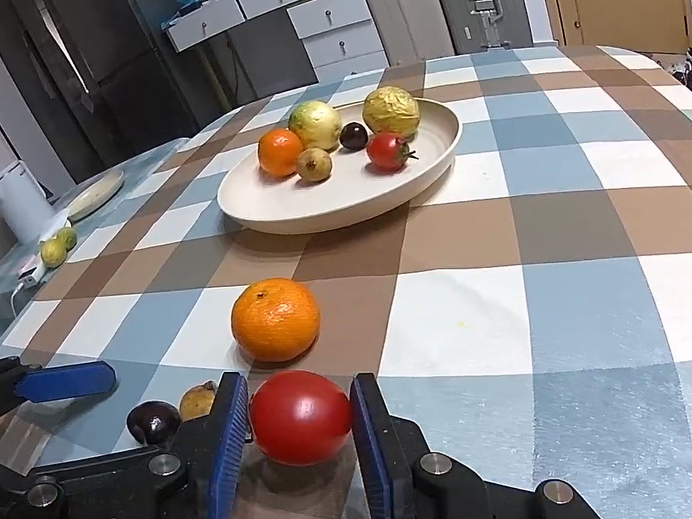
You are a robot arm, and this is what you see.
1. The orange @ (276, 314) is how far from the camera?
18.3 cm
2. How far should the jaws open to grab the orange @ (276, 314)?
4.1 cm
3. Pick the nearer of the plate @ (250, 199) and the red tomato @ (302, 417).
the red tomato
